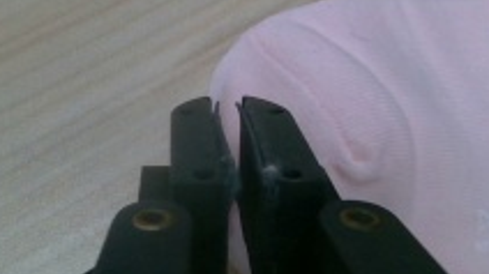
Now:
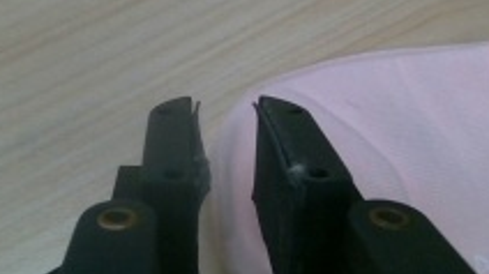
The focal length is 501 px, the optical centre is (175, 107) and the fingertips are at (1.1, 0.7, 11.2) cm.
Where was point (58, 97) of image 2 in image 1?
[54, 100]
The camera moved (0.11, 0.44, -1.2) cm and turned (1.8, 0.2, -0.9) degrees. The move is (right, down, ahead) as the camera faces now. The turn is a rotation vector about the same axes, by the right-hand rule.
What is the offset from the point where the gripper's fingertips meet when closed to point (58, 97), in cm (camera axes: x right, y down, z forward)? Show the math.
Same point in image 1: (54, 100)
Lens distortion: small
Without the rotation = (54, 100) rotated by (-1.8, -0.2, 0.9) degrees = (52, 114)
Shift in y = 114 − 97 = 17 px
Pixels from centre = 114 − 107 = 7 px
Depth = (focal length × move down − pixels from centre × move ahead) / shift = (501 × 0.44 − 7 × (-1.2)) / 17 = (220.44 − (-8.4)) / 17 = 228.84 / 17 = 13.5 cm
Right of the camera = (x − centre x) × depth / focal length = (58 − 175) × 13.5 / 501 = -3.2 cm
Down from the camera = (y − centre y) × depth / focal length = (97 − 107) × 13.5 / 501 = -0.3 cm
Offset = (right, down, depth) − fingertips = (-3.2, -0.3, 13.5) − (1.1, 0.7, 11.2) = (-4.3, -1.0, 2.3) cm
Would closing now pinch that exact spot? no
